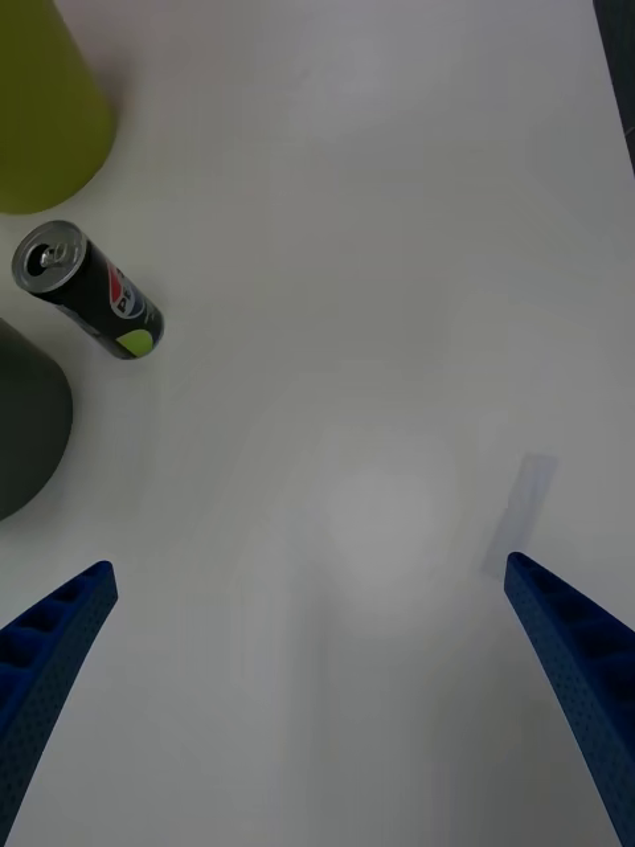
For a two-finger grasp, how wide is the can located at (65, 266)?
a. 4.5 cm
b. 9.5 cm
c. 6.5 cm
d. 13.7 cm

a

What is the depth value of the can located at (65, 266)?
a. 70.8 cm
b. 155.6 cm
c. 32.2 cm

c

